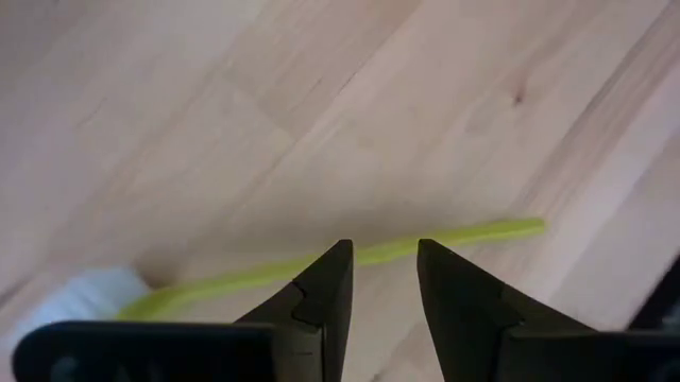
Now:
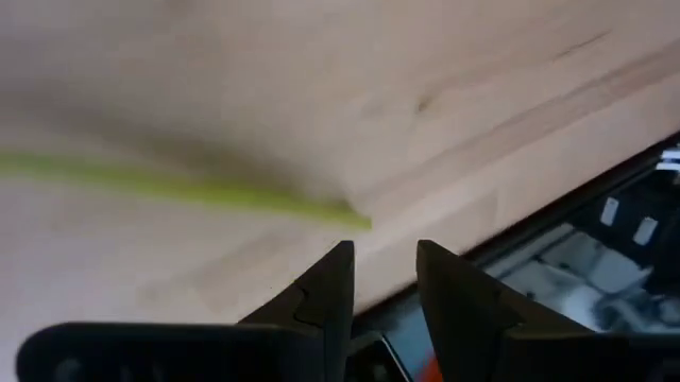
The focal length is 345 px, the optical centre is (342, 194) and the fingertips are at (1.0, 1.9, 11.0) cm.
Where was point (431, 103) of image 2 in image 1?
[526, 89]
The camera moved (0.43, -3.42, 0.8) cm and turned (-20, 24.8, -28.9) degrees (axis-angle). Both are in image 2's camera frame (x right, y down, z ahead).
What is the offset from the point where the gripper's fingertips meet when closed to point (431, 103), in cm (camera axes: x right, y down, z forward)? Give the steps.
Same point in image 1: (526, 89)
Lens distortion: small
Without the rotation = (526, 89) rotated by (20, -24.8, 28.9) degrees = (432, 40)
Parallax in y = 40 − 103 = -63 px
Pixels from centre = 40 − 194 = -154 px
Depth = (focal length × move down − pixels from centre × move ahead) / parallax = (345 × (-3.42) − (-154) × 0.8) / (-63) = (-1179.9 − (-123.2)) / (-63) = -1056.7 / (-63) = 16.8 cm
Right of the camera = (x − centre x) × depth / focal length = (431 − 342) × 16.8 / 345 = 4.3 cm
Down from the camera = (y − centre y) × depth / focal length = (103 − 194) × 16.8 / 345 = -4.4 cm
From the fingertips = (right, down, depth) − fingertips = (4.3, -4.4, 16.8) − (1.0, 1.9, 11.0) = (3.3, -6.3, 5.8) cm
If I closed now, would that point be between the fingertips? no
